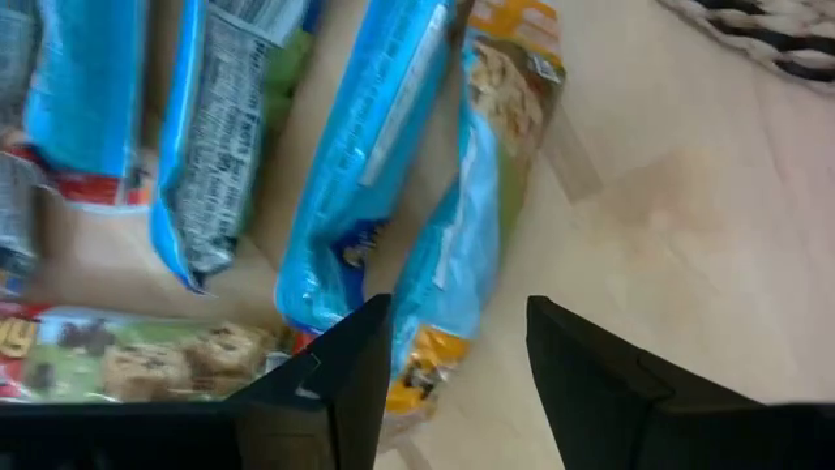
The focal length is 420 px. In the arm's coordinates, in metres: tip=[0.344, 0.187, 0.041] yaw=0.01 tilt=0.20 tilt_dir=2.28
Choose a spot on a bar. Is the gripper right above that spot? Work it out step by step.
Bar: pixel (450, 280)
Spot straight below the gripper: (461, 307)
Gap right in the picture ≈ -0.003 m
Gap up in the picture ≈ 0.007 m
Picture right, in the arm's axes = (cos(yaw), sin(yaw)) = (cos(0.01), sin(0.01)) = (1.000, 0.010)
Picture up, in the arm's axes = (-sin(yaw), cos(yaw)) = (-0.010, 1.000)
Move = gap right × picture right + gap up × picture up = -0.003 × (1.000, 0.010) + 0.007 × (-0.010, 1.000) = (-0.003, 0.007) m
Goal = tip + move = (0.344, 0.187) + (-0.003, 0.007) = (0.341, 0.194) m
Distance to move = √((-0.003)² + 0.007²) = 0.008 m
Lined up (within 0.02 m)? 0.008 < 0.02, so yes
